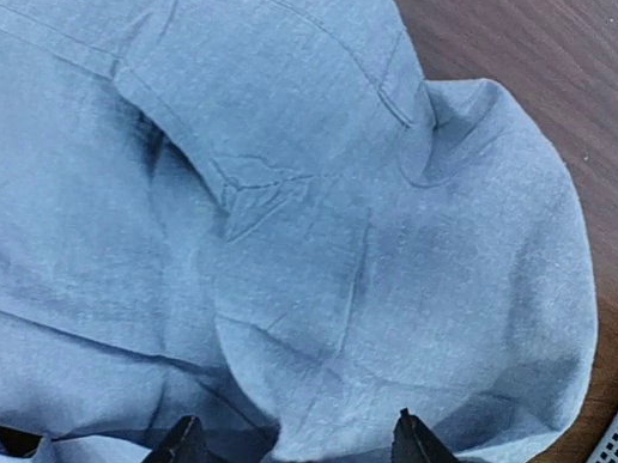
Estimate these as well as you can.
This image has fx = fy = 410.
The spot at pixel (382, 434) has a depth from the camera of 5.3 inches.
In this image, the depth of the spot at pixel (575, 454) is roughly 11.5 inches.
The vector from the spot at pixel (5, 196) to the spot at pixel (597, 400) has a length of 18.2 inches.
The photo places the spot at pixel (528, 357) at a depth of 5.4 inches.
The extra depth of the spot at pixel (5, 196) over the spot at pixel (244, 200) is 1.0 inches.
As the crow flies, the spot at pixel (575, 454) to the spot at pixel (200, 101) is 16.7 inches.
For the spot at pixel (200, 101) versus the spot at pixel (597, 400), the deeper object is the spot at pixel (597, 400).
